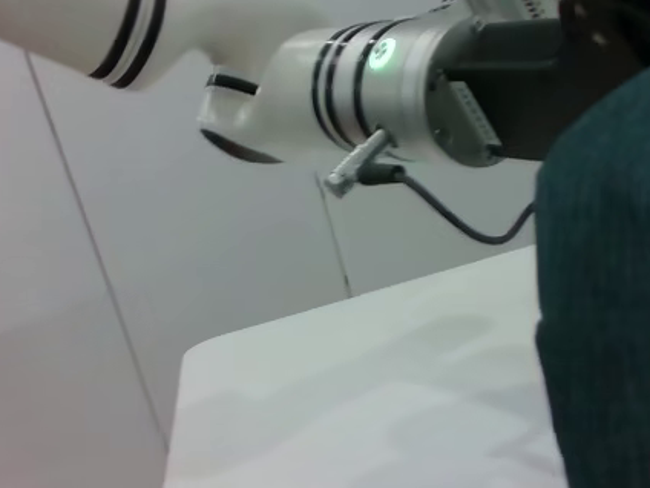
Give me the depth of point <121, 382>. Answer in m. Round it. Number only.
1.56

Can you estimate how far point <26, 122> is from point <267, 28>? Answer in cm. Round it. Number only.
108

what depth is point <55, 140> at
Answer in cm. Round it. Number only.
147

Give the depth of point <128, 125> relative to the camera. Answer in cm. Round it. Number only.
146

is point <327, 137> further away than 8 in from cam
Yes

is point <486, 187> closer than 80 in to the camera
Yes

